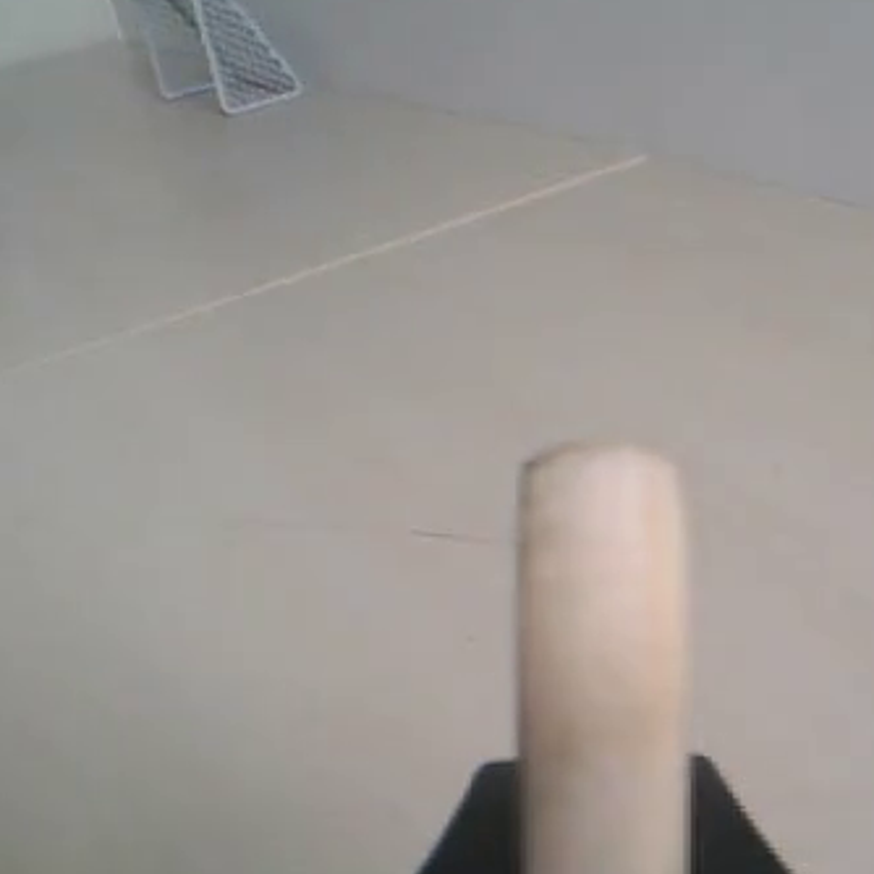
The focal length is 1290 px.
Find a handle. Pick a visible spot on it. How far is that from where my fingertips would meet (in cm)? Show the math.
Where the fingertips would meet: at (591, 859), depth ≈ 12.0 cm
Handle: at (605, 592), depth ≈ 8.1 cm
Ahead = object depth - fingertip depth = 8.1 - 12.0 = -3.9 cm
Right of the fingertips ≈ 0.0 cm
Down from the fingertips ≈ -2.8 cm
Straight-line distance = √(ahead² + right² + down²) = √((-3.9)² + 0.0² + (-2.8)²) = 4.8 cm
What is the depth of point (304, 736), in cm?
41.2
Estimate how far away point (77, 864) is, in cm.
37.6
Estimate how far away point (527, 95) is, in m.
1.047
